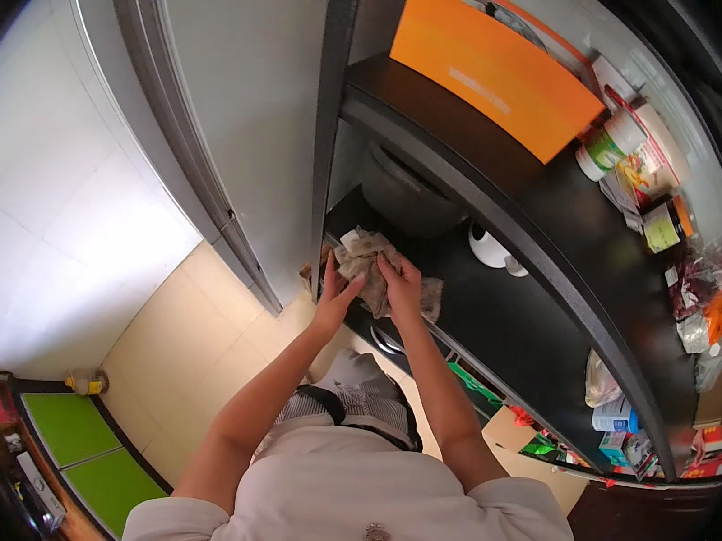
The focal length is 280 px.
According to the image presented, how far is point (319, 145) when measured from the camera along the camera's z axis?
1.176 feet

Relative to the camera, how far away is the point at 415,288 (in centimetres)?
42.8

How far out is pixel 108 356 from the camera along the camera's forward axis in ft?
3.521

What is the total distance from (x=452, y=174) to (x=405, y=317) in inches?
9.18

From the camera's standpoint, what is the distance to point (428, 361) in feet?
1.321

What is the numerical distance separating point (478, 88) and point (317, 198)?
34.5cm

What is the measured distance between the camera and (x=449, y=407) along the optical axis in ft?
1.209

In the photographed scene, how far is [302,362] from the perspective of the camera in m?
0.397

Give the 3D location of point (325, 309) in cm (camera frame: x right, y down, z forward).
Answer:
(-5.7, 6.2, 43.3)

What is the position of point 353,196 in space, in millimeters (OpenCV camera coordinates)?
(-18, -176, 641)

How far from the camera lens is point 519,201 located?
0.304 m

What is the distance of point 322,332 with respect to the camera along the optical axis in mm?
417

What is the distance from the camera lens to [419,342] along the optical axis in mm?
413

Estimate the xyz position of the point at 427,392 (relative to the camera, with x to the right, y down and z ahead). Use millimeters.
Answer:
(106, 192, 398)
